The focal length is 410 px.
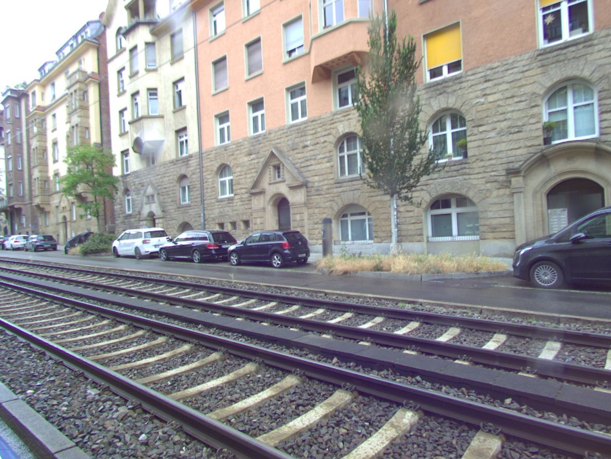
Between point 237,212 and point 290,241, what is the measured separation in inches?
357

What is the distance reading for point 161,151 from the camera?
97.3 ft

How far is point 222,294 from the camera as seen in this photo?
993 centimetres

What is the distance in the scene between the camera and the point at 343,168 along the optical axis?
19.6 m

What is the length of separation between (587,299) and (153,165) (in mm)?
29625

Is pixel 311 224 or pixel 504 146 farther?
pixel 311 224

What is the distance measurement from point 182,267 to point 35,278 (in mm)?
5429

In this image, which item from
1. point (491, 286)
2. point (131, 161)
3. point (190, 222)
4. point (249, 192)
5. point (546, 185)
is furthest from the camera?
point (131, 161)

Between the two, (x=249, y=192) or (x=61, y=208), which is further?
(x=61, y=208)

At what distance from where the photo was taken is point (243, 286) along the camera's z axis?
10.5m

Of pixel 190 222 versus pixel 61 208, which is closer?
pixel 190 222

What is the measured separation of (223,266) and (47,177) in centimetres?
3815

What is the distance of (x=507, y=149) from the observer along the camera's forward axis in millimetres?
14337

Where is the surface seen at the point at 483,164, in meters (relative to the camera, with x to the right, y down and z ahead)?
(6.52, -2.30, 14.88)

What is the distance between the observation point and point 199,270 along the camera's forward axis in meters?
16.1

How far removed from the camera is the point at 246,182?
2346 centimetres

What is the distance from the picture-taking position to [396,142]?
1359 centimetres

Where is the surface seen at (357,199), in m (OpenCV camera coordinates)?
(2.37, -1.32, 18.52)

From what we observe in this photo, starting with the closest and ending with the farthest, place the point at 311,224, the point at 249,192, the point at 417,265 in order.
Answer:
the point at 417,265 → the point at 311,224 → the point at 249,192

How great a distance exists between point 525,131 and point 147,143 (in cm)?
2466

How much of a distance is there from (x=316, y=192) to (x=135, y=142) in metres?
17.4

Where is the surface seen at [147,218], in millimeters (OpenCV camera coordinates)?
(-12057, -800, 30959)

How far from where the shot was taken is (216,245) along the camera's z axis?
60.1 ft
